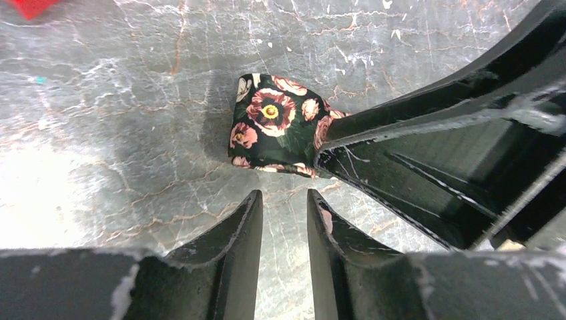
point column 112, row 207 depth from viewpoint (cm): 13.6
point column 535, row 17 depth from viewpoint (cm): 12.7
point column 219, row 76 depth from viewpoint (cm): 16.0
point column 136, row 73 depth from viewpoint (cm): 13.9
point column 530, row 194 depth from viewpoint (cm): 10.3
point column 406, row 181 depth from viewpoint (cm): 13.3
